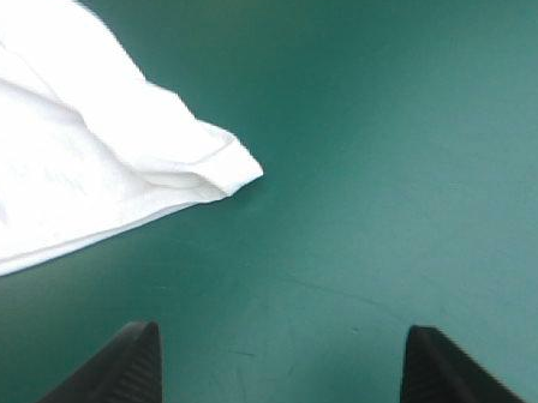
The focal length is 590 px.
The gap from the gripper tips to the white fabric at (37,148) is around 284 mm.
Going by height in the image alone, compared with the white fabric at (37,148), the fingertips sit lower.
